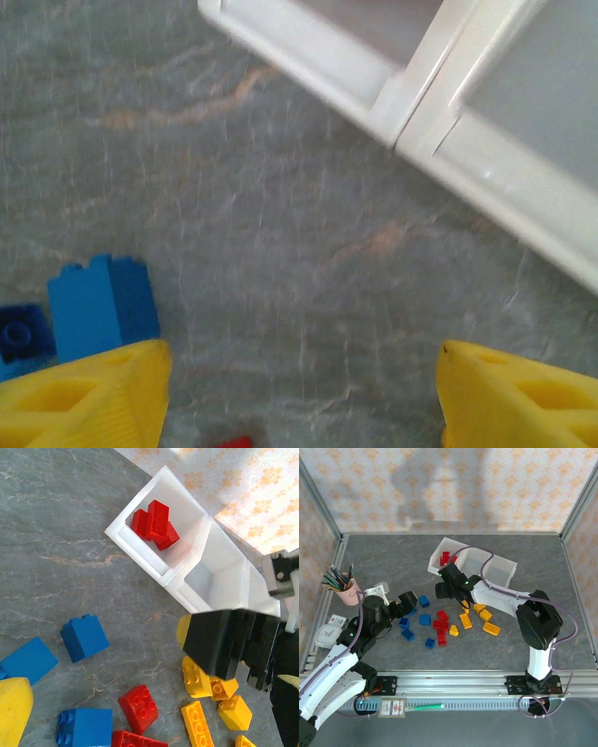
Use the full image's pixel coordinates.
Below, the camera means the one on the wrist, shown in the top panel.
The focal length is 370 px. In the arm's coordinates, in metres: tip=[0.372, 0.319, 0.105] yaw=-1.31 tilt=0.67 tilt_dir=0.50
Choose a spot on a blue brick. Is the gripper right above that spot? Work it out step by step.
Blue brick: at (98, 303)
Spot straight below the gripper: (337, 327)
Offset right in the picture ≈ -0.102 m
Offset up in the picture ≈ 0.012 m
Picture right, in the arm's axes = (cos(yaw), sin(yaw)) = (cos(-1.31), sin(-1.31)) = (0.258, -0.966)
Picture up, in the arm's axes = (-sin(yaw), cos(yaw)) = (0.966, 0.258)
Move = offset right * picture right + offset up * picture up = -0.102 * (0.258, -0.966) + 0.012 * (0.966, 0.258) = (-0.015, 0.102) m
New position = tip + move = (0.372, 0.319) + (-0.015, 0.102) = (0.357, 0.421) m
Distance to move = sqrt((-0.015)^2 + 0.102^2) = 0.103 m
Lined up (within 0.02 m)? 0.103 >= 0.02, so no
